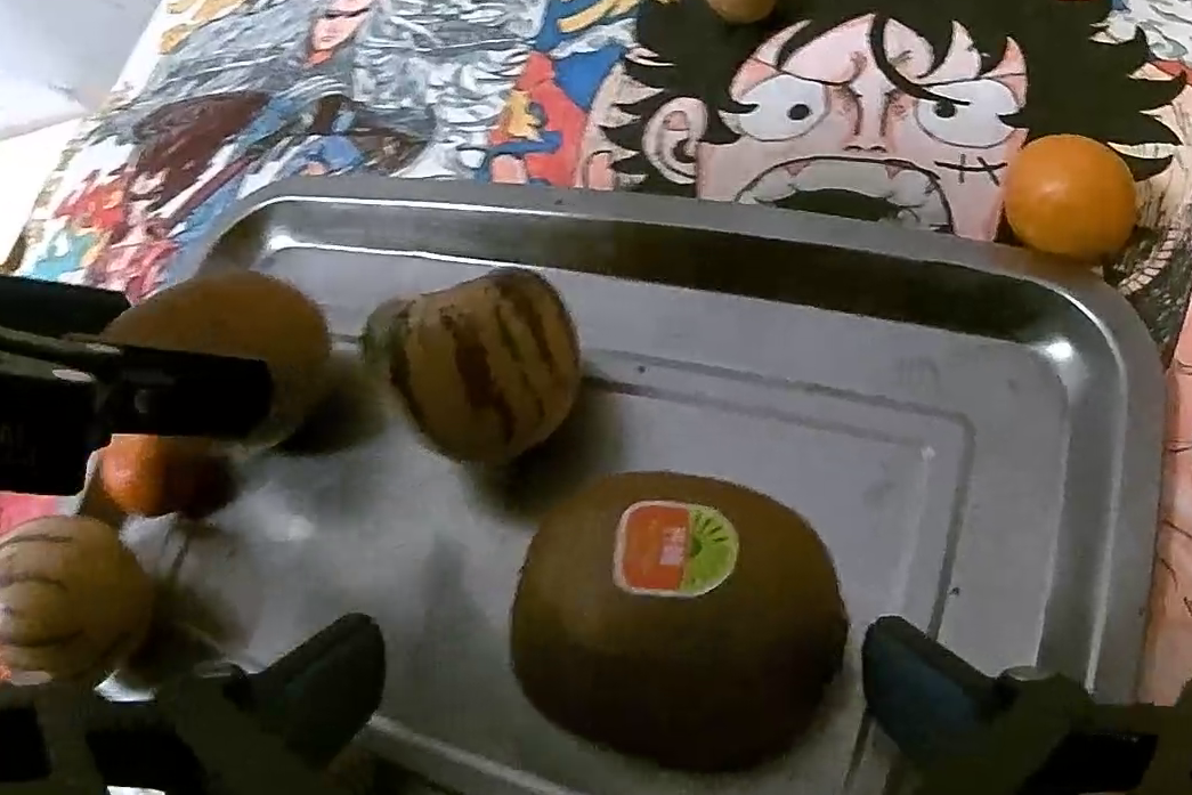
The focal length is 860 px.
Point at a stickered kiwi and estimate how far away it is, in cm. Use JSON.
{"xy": [678, 632], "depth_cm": 14.2}
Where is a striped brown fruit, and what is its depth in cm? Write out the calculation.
Position in the image: (489, 370)
Opposite edges: (409, 414), (562, 298)
Size in pixels = sqrt((562 - 409)^2 + (414 - 298)^2) = 192 px
Physical size: about 4.5 cm
Distance = focal length * physical size / size in pixels = 860 * 4.5 / 192 = 20.2 cm
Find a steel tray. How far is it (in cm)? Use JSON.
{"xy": [1105, 370], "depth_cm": 17.9}
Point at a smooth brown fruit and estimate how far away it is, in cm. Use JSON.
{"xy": [238, 335], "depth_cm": 21.2}
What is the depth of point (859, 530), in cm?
18.9
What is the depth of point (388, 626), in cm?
21.1
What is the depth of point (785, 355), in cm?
21.4
